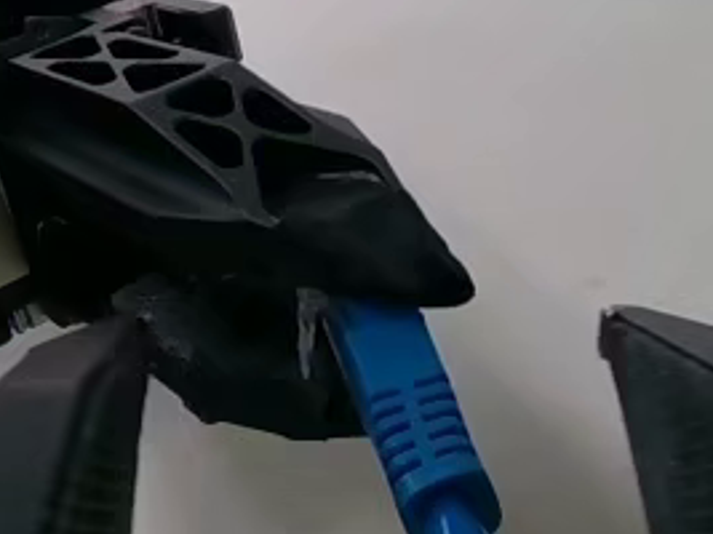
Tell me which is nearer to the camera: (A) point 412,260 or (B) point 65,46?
(A) point 412,260

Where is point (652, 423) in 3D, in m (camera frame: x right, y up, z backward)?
(0.026, -0.014, -0.097)

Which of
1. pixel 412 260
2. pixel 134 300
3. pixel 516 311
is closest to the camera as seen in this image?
pixel 412 260

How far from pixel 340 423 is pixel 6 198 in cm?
6.6

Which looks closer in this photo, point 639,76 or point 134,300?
point 134,300

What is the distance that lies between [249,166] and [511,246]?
5.34 inches

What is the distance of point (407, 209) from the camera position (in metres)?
0.124

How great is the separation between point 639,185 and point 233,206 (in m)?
0.146

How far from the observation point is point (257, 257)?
0.125 metres

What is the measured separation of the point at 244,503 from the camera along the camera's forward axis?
0.238 meters

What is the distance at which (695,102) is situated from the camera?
256mm

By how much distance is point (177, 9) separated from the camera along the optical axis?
17.4 cm

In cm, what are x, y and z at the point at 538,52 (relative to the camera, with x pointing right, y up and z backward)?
(5.0, 6.0, -29.6)

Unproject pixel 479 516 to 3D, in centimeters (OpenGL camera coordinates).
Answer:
(1.3, -2.7, -11.4)

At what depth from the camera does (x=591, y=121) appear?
10.55 inches

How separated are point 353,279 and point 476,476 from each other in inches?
1.03

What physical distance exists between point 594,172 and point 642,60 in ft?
0.127

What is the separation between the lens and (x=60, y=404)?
0.075 meters

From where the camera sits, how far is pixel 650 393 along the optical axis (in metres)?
0.097

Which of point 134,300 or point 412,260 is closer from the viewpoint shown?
point 412,260

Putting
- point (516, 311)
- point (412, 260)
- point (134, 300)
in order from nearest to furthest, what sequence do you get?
point (412, 260) → point (134, 300) → point (516, 311)

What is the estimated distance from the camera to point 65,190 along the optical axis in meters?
0.143
